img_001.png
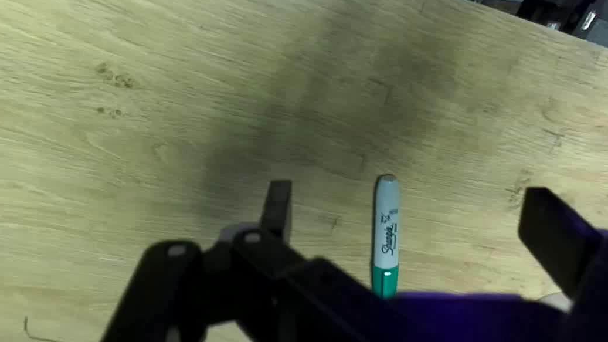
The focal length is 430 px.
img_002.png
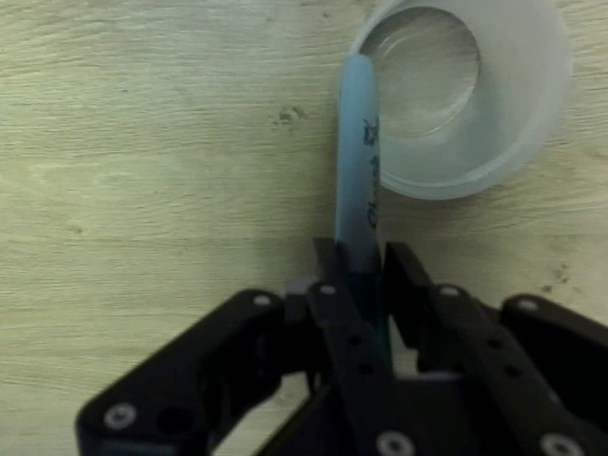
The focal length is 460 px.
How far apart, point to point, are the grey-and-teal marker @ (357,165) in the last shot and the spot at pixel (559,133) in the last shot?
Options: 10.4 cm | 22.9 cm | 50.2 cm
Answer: 22.9 cm
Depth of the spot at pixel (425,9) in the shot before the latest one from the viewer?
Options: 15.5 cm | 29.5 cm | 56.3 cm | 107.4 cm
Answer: 29.5 cm
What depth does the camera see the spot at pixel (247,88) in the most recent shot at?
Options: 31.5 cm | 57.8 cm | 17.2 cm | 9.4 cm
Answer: 31.5 cm
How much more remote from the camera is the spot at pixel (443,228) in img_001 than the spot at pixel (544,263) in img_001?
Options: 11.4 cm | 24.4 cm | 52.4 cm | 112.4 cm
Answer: 24.4 cm
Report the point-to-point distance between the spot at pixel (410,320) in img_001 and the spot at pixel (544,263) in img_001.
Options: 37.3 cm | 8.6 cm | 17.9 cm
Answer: 8.6 cm
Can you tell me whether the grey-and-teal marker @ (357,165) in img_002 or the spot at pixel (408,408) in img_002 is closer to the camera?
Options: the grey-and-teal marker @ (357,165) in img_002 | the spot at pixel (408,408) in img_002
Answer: the spot at pixel (408,408) in img_002
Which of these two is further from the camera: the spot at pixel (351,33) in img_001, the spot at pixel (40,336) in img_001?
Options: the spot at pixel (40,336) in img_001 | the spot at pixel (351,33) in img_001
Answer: the spot at pixel (40,336) in img_001
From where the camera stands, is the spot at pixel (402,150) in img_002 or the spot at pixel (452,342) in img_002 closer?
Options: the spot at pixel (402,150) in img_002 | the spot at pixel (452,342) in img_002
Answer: the spot at pixel (452,342) in img_002
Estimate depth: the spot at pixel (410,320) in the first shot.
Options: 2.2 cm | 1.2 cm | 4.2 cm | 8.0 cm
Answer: 8.0 cm
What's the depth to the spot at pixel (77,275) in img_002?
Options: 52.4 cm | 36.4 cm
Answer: 36.4 cm
